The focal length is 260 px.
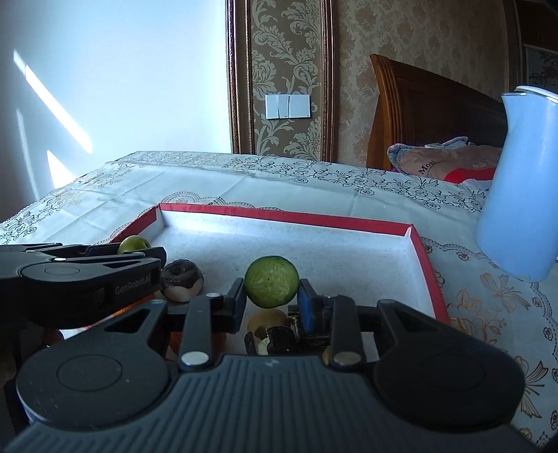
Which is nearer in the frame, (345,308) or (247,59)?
(345,308)

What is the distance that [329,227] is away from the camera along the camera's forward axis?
0.281 meters

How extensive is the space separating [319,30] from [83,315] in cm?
106.9

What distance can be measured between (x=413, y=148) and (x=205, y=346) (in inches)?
47.18

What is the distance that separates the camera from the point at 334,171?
0.518 metres

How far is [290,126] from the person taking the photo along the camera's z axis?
3.052 ft

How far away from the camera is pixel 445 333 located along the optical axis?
58 millimetres

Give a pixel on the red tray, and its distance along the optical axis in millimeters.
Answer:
(424, 260), 213 millimeters

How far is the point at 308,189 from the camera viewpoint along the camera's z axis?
0.435 metres

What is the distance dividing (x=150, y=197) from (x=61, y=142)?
69.1cm

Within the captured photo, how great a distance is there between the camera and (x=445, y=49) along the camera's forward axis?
104.5 centimetres

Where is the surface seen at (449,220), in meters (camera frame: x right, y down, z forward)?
(0.274, 0.001, 0.333)

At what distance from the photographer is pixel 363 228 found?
0.895 feet

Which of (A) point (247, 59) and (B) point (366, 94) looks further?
(B) point (366, 94)

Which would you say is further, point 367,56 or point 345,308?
point 367,56

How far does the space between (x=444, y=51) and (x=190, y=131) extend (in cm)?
151.6

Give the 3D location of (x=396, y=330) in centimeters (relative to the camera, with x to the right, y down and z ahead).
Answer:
(3.6, 3.2, 6.4)

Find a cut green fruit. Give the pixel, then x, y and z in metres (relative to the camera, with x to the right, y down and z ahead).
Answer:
[271, 281], at (0.000, 0.032, 0.131)

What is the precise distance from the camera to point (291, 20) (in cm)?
73.7
